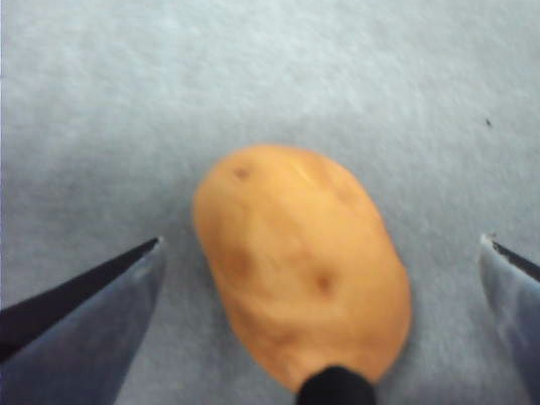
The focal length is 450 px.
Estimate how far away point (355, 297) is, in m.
0.130
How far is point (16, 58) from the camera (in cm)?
20.5
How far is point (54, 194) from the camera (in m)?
0.181
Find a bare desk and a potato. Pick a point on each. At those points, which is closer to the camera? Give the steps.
Bare desk: pixel (404, 43), depth ≈ 24.1 cm
Potato: pixel (302, 270), depth ≈ 13.0 cm
Depths: 13.0 < 24.1
Closer: potato
